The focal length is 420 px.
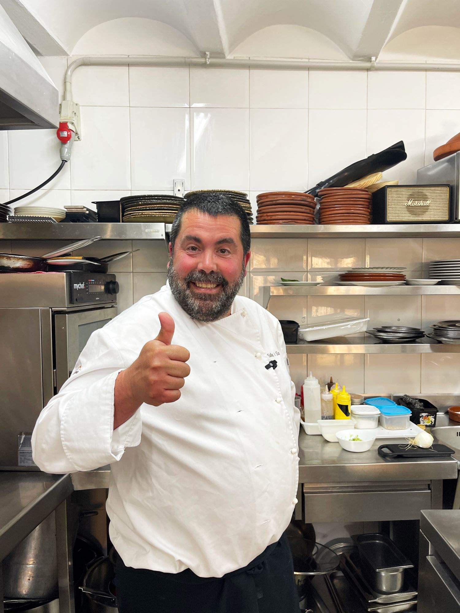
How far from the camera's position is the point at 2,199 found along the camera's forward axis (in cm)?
234

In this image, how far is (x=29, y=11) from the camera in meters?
1.90

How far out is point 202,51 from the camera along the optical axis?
89.0 inches

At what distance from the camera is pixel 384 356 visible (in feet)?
7.98

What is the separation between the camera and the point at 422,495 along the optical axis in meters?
1.82

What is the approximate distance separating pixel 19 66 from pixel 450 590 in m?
1.78

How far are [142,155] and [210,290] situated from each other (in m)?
1.41

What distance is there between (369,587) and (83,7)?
3.10 m

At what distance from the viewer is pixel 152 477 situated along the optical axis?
1.16 meters

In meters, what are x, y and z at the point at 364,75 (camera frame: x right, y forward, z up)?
(0.76, 2.39, 1.31)

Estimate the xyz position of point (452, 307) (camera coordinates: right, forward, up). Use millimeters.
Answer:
(1288, 2438, -6)

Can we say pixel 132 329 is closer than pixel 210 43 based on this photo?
Yes

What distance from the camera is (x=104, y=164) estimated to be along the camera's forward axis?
92.5 inches

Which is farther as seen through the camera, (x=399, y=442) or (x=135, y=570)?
(x=399, y=442)

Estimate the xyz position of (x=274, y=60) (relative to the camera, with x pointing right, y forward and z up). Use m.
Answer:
(0.25, 2.35, 1.37)

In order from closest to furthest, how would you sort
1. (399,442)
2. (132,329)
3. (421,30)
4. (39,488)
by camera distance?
(132,329)
(39,488)
(399,442)
(421,30)

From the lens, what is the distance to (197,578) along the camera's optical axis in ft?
3.85

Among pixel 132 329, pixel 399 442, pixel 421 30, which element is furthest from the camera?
pixel 421 30

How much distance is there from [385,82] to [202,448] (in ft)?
7.49

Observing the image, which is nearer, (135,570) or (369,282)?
(135,570)

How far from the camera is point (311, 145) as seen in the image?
2396mm

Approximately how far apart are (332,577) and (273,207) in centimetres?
192

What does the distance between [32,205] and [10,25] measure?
1.06m
